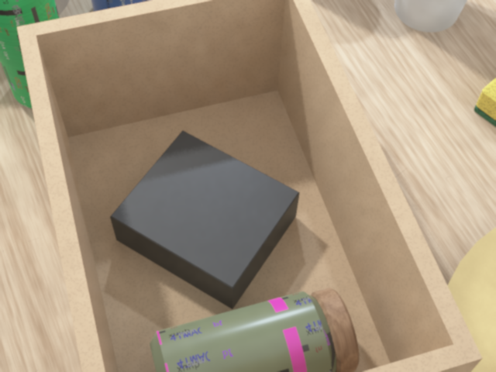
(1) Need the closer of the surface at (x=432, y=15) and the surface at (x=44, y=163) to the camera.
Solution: the surface at (x=44, y=163)
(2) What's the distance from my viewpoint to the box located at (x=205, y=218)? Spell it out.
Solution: twenty inches
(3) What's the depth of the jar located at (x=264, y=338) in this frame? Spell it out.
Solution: eighteen inches
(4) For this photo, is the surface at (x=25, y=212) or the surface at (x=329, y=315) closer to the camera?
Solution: the surface at (x=329, y=315)
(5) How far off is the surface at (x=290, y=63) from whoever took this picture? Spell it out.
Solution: twenty-two inches
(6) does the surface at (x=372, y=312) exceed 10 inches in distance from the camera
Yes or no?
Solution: yes
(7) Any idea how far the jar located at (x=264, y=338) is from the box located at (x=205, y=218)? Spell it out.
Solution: four inches
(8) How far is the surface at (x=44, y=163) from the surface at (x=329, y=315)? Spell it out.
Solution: eight inches
